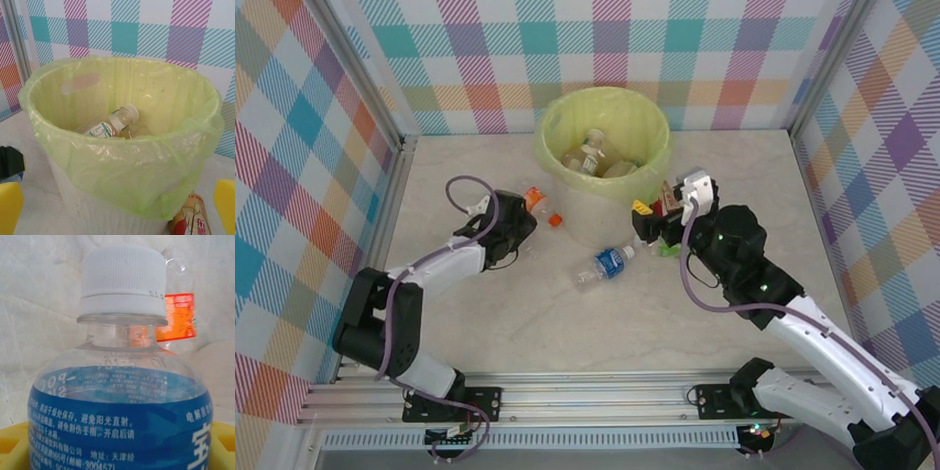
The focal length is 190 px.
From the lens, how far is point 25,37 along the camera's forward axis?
2.499 feet

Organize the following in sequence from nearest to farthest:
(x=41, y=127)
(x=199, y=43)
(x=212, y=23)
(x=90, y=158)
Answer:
(x=90, y=158) < (x=41, y=127) < (x=212, y=23) < (x=199, y=43)

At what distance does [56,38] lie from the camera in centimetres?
69.5

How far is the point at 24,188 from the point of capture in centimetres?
47.5

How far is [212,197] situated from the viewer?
1.516 feet

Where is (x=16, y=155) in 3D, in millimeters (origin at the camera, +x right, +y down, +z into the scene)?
(-192, 72, 360)

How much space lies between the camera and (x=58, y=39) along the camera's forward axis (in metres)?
0.693

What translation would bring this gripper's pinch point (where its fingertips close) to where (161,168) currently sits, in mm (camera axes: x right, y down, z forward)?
(37, 8, 72)

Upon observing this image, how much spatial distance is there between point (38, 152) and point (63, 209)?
21.7cm

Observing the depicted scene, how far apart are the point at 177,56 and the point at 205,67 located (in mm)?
80

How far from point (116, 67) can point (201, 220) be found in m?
0.333

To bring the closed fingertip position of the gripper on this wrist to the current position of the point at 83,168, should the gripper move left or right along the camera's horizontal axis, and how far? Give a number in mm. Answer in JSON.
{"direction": "left", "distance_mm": 32}

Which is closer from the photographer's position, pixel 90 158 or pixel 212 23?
pixel 90 158

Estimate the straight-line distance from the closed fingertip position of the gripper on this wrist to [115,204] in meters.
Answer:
0.130

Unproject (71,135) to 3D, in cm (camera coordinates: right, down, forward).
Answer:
(-4.2, 1.7, 17.5)

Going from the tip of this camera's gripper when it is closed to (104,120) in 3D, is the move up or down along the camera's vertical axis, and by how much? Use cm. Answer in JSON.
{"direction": "up", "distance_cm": 2.9}

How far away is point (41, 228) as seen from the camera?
0.394 metres

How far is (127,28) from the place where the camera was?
0.553 metres

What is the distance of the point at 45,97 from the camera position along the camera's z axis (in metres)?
0.303

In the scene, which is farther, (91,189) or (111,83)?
(111,83)

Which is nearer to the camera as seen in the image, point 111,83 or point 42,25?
point 111,83

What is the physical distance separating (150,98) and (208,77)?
21.2cm

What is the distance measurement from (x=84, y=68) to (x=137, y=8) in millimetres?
274

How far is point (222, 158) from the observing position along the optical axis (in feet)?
1.868

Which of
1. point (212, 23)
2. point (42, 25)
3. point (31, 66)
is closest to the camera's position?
point (212, 23)

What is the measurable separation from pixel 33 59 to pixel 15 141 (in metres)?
0.372

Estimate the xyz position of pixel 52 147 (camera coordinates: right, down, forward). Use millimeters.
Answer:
(-63, 30, 186)
